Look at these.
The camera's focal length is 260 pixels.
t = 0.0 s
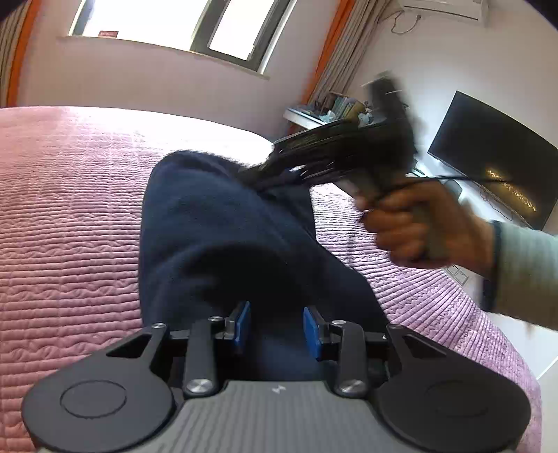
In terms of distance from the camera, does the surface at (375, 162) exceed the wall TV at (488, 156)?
no
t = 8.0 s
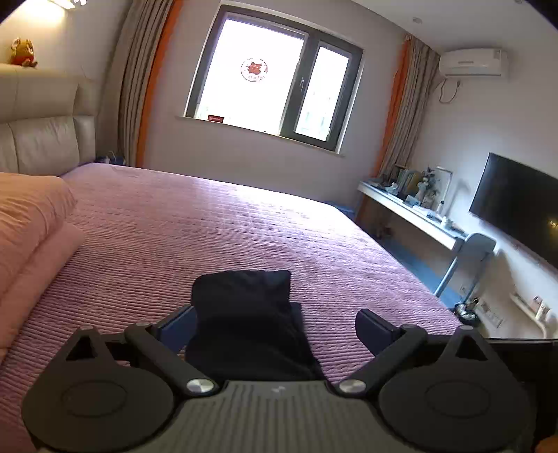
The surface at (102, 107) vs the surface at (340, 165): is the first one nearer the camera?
yes
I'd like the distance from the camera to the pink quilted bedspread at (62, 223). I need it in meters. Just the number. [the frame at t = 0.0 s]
0.27
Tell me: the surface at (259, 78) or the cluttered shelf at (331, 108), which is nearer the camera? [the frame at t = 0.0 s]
surface at (259, 78)
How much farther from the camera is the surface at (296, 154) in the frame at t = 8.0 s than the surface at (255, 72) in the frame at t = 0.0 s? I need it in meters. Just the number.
0.71
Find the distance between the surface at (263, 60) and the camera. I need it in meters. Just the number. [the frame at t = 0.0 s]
1.74
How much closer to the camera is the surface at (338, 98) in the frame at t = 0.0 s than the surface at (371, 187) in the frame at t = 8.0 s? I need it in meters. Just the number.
0.42
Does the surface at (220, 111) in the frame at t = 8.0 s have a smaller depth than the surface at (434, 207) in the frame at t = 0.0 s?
no
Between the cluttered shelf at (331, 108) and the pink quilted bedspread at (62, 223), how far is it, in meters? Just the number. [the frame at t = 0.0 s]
2.35
